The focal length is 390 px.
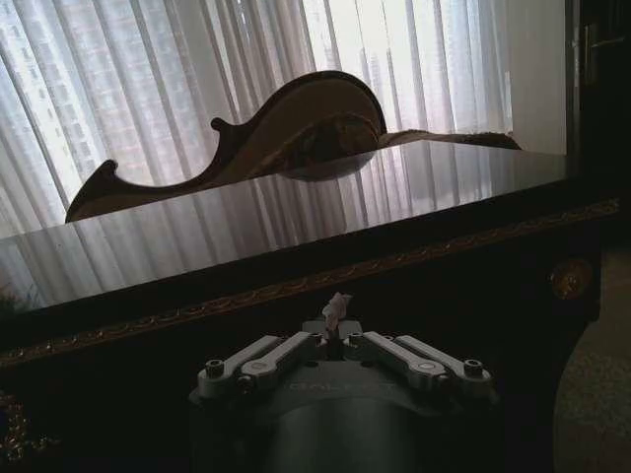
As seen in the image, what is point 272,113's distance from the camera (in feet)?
6.07

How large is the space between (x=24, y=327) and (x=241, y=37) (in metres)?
2.38

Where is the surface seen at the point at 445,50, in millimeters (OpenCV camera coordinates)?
(865, -1228, 2485)

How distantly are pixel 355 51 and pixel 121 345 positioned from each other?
249.1 cm

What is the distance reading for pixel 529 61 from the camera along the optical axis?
1.92m

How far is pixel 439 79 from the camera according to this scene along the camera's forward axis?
252.7 cm

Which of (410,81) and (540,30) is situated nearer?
(540,30)

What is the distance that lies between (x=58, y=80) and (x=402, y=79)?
2.08m

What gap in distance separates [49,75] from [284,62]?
1.36 m

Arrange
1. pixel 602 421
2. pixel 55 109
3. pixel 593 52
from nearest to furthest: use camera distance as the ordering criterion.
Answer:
pixel 602 421 → pixel 593 52 → pixel 55 109

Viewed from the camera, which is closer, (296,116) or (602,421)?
(602,421)

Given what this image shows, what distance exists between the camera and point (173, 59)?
7.435 feet

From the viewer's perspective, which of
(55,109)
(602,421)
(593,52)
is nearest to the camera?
(602,421)

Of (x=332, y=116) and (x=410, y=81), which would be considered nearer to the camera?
(x=332, y=116)

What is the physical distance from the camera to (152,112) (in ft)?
7.63

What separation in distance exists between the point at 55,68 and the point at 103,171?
2.919 feet

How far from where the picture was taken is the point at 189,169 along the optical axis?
2442 millimetres

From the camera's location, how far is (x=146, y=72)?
7.421ft

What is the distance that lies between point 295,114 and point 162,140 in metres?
1.01

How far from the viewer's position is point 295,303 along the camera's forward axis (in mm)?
327

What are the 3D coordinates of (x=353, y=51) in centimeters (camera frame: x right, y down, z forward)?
(26.2, -118.4, 241.3)

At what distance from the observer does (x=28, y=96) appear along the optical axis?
2.21m

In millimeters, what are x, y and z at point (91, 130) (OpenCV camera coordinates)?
(-1328, -658, 2302)
